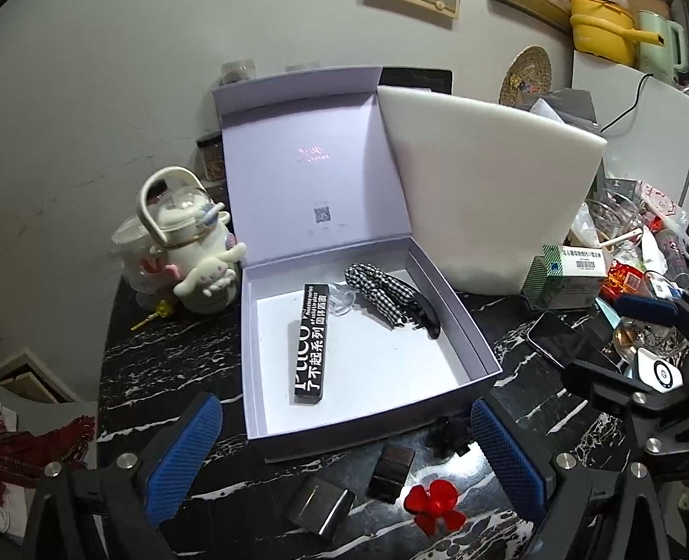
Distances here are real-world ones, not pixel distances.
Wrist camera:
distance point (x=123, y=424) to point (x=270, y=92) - 45.9 cm
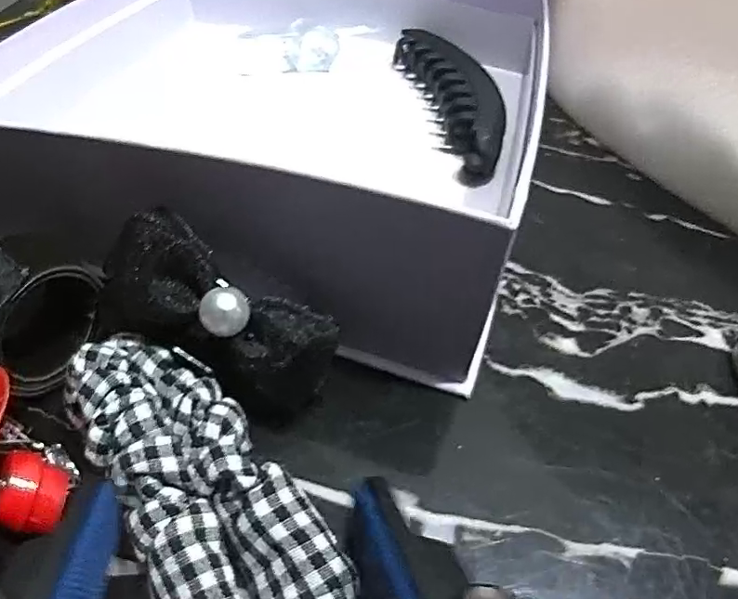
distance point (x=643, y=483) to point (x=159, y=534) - 12.7 cm
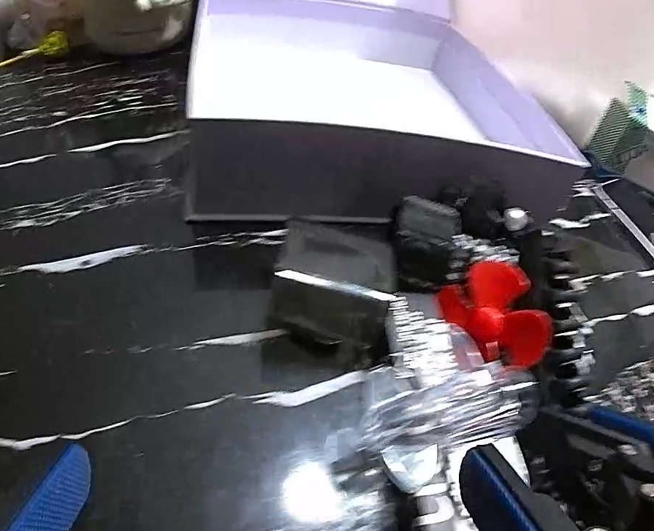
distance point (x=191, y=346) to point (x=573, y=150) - 24.5 cm
